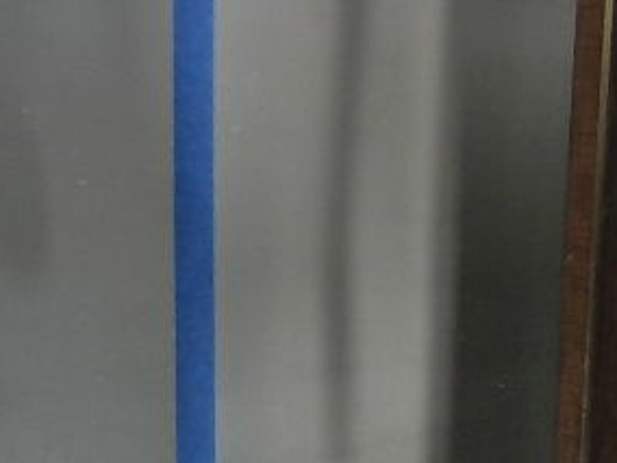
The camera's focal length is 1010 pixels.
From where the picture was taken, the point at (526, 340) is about 28.8 centimeters away.
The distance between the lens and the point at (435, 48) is 26.6 centimeters.
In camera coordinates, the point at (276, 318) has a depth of 25.2 centimeters.
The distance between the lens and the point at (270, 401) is 25.3 centimeters.
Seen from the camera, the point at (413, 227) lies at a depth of 26.7 centimeters.
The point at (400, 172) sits 26.4 centimeters from the camera.
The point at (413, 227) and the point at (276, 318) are 4.5 centimeters apart.
